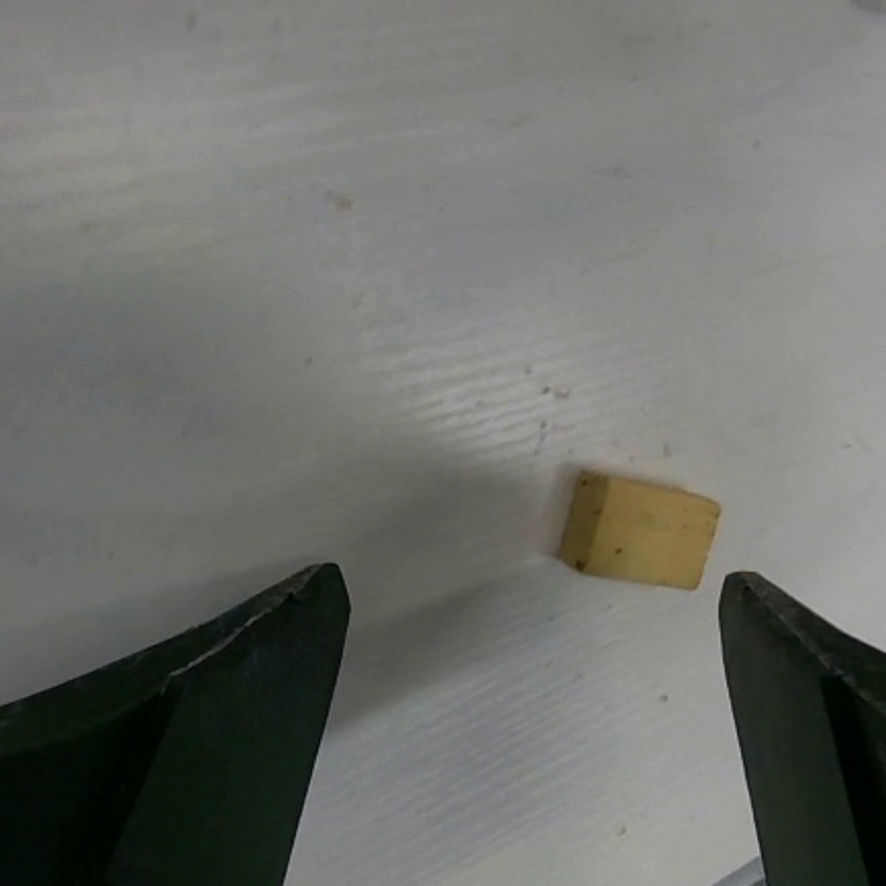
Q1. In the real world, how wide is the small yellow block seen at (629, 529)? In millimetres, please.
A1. Approximately 22 millimetres.

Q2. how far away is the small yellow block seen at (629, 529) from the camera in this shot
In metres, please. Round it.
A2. Approximately 0.17 metres.

